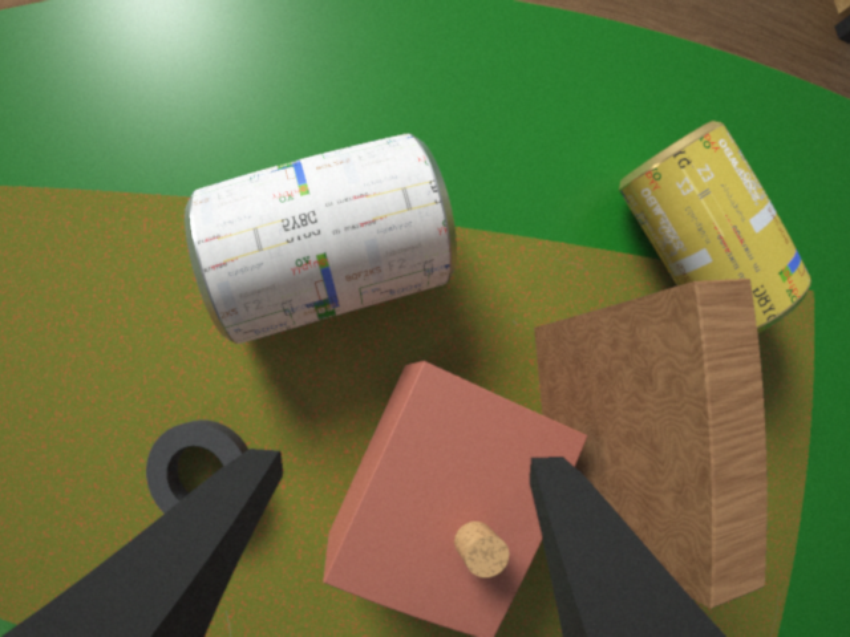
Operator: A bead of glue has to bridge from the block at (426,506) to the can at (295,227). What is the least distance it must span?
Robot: 31 millimeters
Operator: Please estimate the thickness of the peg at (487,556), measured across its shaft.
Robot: 16 millimeters
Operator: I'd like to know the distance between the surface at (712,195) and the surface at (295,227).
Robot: 202 millimeters
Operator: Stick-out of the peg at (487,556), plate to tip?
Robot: 22 millimeters
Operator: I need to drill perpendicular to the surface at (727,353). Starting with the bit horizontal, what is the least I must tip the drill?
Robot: 90°
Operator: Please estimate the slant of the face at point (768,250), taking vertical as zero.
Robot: 82°
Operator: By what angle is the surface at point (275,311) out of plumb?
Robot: 32°
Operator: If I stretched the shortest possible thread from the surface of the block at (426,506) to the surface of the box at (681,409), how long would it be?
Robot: 6 millimeters
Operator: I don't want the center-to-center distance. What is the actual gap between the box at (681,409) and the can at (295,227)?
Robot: 57 millimeters
